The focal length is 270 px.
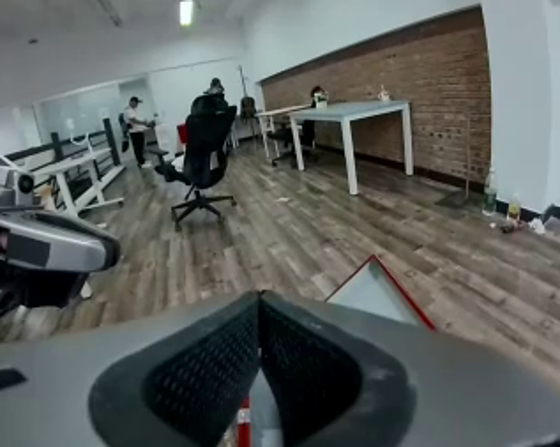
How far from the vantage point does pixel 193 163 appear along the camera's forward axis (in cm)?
196.6

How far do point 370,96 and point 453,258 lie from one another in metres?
1.983

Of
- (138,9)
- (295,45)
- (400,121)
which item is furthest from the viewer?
(138,9)

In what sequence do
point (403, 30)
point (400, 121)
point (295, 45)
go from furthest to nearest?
point (295, 45) → point (400, 121) → point (403, 30)

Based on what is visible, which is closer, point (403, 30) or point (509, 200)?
point (509, 200)

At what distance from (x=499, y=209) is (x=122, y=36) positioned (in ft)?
21.485

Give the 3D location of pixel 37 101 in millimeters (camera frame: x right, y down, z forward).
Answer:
(-5223, -2336, 4040)

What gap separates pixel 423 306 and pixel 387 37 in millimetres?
2294

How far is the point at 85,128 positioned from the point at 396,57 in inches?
233.86

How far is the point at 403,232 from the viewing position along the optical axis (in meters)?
1.660

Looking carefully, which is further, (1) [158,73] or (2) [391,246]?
(1) [158,73]

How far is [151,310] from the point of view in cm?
137.5

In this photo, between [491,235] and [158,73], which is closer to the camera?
[491,235]

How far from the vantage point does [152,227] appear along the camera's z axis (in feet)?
7.698

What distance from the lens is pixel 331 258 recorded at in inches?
62.19

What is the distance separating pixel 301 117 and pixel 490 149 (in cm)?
174.5

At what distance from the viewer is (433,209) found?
1.818m

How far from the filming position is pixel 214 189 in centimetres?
305.5

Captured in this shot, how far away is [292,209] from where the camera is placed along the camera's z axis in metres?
2.258

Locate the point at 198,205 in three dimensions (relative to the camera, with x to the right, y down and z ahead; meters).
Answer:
(-0.732, -0.144, 2.353)

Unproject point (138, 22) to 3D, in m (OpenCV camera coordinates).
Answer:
(-2.962, -4.049, 4.062)

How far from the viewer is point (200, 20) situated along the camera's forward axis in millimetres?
4399

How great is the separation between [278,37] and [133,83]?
3.255 m
